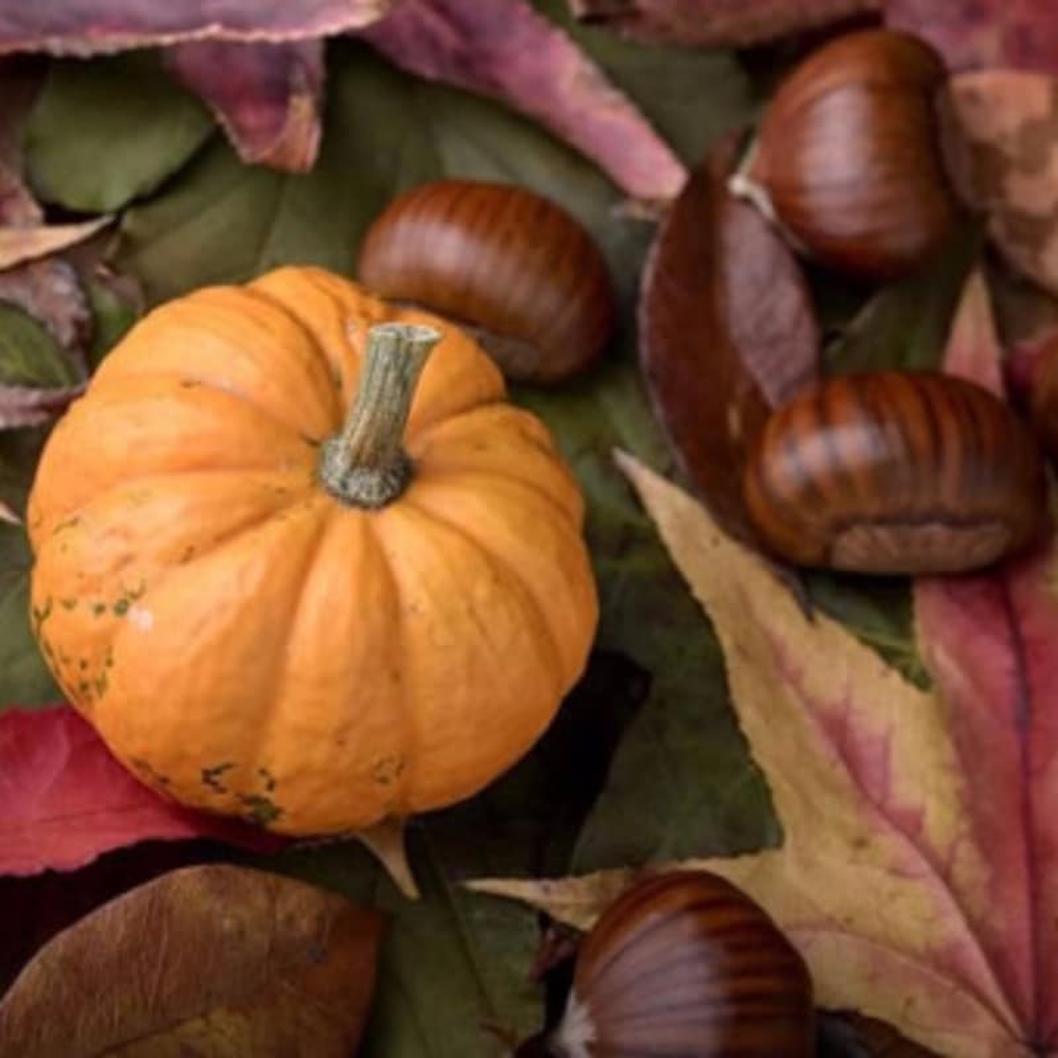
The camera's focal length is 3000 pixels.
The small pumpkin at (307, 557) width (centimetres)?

6 cm.

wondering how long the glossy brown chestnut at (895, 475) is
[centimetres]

4 cm.

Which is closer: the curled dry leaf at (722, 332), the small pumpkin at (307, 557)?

The small pumpkin.

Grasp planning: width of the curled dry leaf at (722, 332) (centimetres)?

2 cm.

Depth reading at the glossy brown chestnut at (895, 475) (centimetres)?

36 cm.

